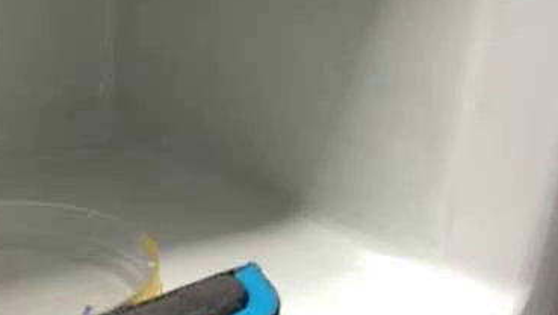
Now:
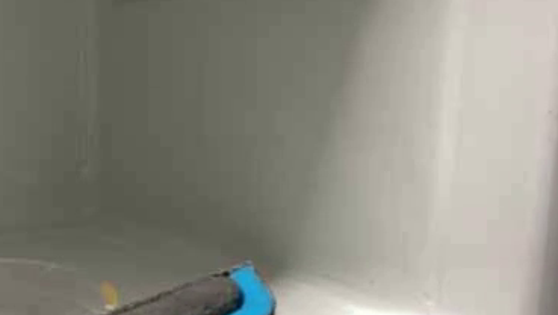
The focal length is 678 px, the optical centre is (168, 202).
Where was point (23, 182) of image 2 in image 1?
[39, 104]
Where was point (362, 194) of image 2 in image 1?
[379, 142]
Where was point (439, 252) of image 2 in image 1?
[450, 204]
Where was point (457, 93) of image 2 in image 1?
[484, 52]
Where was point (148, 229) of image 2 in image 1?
[163, 156]
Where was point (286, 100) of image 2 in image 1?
[310, 41]
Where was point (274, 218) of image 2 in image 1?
[290, 157]
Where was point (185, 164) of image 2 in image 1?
[202, 95]
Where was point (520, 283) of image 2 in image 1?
[525, 241]
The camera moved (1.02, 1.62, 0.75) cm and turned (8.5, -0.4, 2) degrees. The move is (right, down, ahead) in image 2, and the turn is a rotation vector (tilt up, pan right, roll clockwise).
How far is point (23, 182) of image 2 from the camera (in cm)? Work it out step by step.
Match in image 1: (39, 104)
Lens distortion: small
Corrected for the turn = (39, 104) rotated by (-8.5, 0.4, -2) degrees = (44, 210)
Shift in y = 210 − 182 = 28 px
Pixels from centre = 210 − 202 = 8 px
Depth = (focal length × move down − pixels from centre × move ahead) / shift = (678 × 1.62 − 8 × 0.75) / 28 = (1098.36 − 6) / 28 = 1092.36 / 28 = 39.0 cm
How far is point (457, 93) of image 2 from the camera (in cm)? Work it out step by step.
Match in image 1: (484, 52)
Lens distortion: small
Corrected for the turn = (484, 52) rotated by (-8.5, 0.4, -2) degrees = (479, 144)
Shift in y = 144 − 93 = 51 px
Pixels from centre = 144 − 202 = -58 px
Depth = (focal length × move down − pixels from centre × move ahead) / shift = (678 × 1.62 − (-58) × 0.75) / 51 = (1098.36 − (-43.5)) / 51 = 1141.86 / 51 = 22.4 cm
